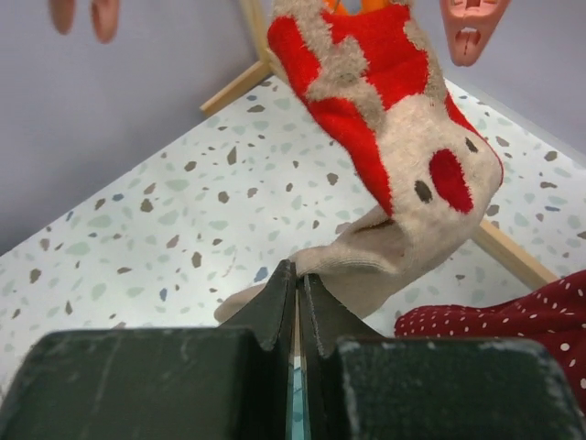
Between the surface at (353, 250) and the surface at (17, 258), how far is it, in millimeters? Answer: 527 millimeters
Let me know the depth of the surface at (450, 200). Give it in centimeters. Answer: 11.4 centimeters
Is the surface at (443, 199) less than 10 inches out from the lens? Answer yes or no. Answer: yes
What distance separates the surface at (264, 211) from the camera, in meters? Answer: 0.470 meters
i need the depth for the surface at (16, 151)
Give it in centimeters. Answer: 44.3 centimeters
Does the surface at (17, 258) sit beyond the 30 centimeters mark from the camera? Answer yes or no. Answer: yes
